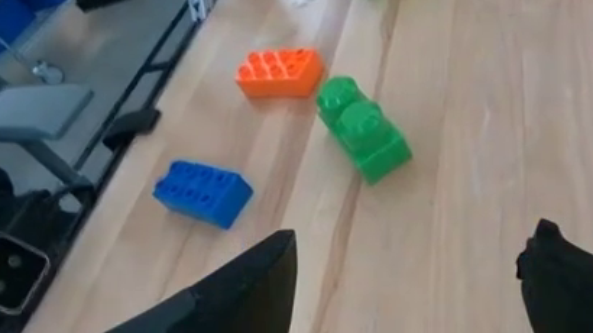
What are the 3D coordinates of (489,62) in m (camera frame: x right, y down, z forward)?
(0.119, -0.064, 0.276)

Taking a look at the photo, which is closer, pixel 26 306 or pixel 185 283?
pixel 185 283

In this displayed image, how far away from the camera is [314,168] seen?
0.965 ft

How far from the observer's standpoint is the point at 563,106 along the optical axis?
0.231 meters

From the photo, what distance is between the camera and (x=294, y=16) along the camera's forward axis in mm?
426

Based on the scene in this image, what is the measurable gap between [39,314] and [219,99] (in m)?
0.198

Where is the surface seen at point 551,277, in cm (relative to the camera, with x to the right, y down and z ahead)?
(4.8, 2.1, 8.2)

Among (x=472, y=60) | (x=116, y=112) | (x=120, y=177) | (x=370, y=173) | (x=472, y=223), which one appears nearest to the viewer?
(x=472, y=223)

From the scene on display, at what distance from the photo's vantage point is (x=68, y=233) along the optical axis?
1.234ft

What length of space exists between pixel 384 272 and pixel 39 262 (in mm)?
249

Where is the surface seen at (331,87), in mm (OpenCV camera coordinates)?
(22, -46, 275)

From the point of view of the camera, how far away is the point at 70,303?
328mm

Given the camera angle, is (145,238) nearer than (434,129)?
No

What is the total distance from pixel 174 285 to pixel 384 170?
0.468 feet

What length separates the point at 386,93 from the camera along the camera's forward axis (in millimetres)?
305

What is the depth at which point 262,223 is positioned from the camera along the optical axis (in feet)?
0.940

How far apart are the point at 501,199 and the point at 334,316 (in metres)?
0.099

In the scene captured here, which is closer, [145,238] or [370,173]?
[370,173]

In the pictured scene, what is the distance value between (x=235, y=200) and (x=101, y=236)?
12.1 cm

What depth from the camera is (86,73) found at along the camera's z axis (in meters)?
2.964

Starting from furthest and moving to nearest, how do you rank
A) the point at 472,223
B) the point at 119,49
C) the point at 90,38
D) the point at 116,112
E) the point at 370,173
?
the point at 90,38
the point at 119,49
the point at 116,112
the point at 370,173
the point at 472,223

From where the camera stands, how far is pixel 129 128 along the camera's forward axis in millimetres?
425

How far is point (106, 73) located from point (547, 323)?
3.012 m
